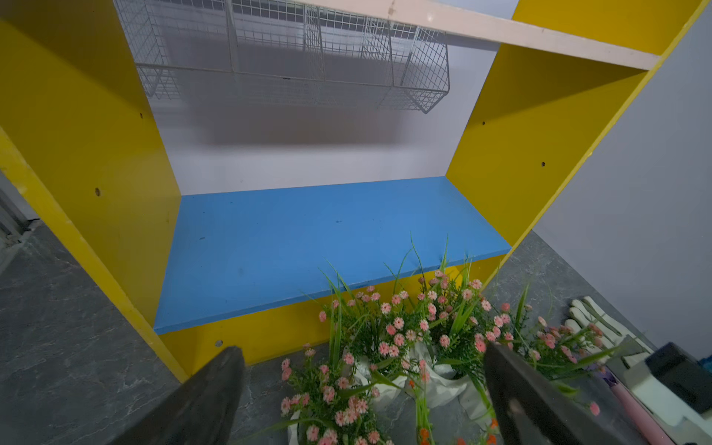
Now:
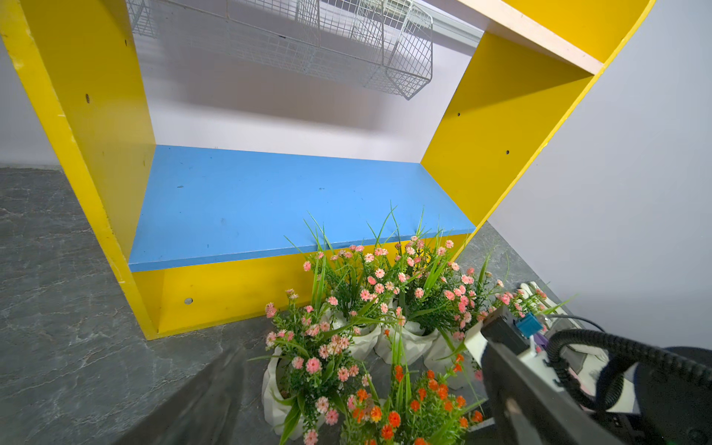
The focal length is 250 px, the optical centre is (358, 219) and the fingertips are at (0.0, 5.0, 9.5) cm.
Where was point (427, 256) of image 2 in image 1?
[453, 295]
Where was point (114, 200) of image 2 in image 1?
[133, 275]
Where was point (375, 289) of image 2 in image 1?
[394, 341]
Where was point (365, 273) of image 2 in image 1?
[383, 321]
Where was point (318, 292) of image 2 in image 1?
[336, 343]
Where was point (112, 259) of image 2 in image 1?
[137, 327]
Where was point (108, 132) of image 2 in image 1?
[122, 213]
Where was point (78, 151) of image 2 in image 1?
[89, 248]
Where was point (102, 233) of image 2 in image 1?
[125, 308]
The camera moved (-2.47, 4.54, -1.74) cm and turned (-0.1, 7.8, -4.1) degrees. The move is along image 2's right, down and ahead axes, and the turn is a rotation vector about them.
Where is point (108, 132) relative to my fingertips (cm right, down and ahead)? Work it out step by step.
Match in image 1: (122, 213)
Lens distortion: small
Without the rotation = (122, 213) rotated by (0.1, -7.8, 4.1) degrees = (49, 191)
Parallax in x = 49 − 108 = -59 px
Pixels from centre = 49 − 358 = -309 px
Depth = (focal length × move right − pixels from centre × move ahead) ÷ parallax = (250 × (-2.47) − (-309) × (-1.74)) ÷ (-59) = (-617.5 − 537.66) ÷ (-59) = -1155.16 ÷ (-59) = 19.6 cm
Right of the camera ≈ -19.7 cm
Down from the camera ≈ -6.4 cm
From the fingertips = (right, down, depth) − fingertips = (-19.7, -6.4, 19.6) − (0.0, 5.0, 9.5) = (-19.7, -11.4, 10.1) cm
Is that point where the fingertips would close? no
